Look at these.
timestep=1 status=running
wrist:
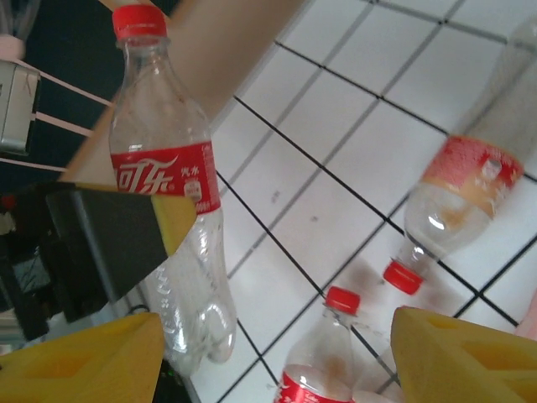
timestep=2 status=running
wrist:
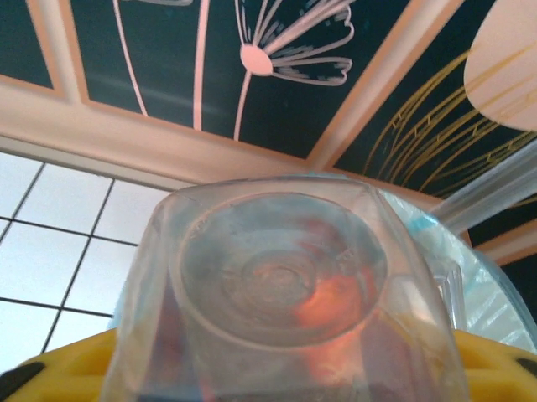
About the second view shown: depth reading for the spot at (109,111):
45 cm
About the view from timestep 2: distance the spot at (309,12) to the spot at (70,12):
24 cm
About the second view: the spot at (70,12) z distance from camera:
33 cm
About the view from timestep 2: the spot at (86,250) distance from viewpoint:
45 cm
